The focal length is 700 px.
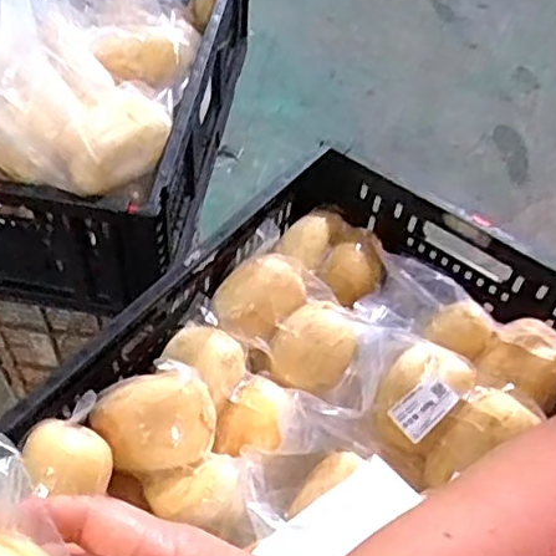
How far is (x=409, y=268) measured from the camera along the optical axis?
0.790 metres

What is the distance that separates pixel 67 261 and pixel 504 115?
1.568m

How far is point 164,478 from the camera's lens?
632 mm

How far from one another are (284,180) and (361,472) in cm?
32.4

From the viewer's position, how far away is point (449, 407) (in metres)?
0.671

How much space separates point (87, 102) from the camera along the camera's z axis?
759mm

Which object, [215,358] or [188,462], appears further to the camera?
[215,358]

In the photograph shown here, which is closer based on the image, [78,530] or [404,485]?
[78,530]

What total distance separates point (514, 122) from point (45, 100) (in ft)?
5.337

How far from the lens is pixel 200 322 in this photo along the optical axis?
766 mm

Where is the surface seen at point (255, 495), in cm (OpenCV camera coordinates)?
(-2.0, 19.6, 62.5)

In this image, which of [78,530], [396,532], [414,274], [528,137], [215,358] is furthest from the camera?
[528,137]

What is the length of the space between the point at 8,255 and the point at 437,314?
0.520 m

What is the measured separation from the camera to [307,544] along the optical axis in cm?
60.8

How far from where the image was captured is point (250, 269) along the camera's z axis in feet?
2.527

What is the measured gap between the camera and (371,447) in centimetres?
71.1

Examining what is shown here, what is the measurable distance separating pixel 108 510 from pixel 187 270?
463 mm

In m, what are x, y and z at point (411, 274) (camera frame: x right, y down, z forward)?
(0.141, -0.003, 0.791)

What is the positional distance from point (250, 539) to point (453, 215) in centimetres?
39.8

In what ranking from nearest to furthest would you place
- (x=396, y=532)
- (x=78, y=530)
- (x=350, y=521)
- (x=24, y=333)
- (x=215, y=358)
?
(x=78, y=530), (x=396, y=532), (x=350, y=521), (x=215, y=358), (x=24, y=333)

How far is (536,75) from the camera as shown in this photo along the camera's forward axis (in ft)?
7.061

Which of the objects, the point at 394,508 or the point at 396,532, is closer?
the point at 396,532

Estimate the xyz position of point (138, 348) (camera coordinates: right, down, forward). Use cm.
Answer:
(-14.6, 7.4, 72.1)
